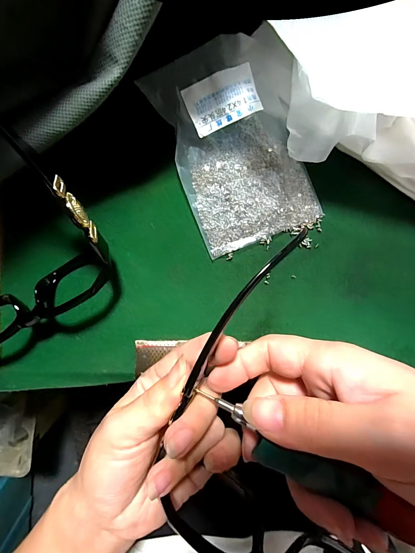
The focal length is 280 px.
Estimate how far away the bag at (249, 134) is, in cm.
20.1
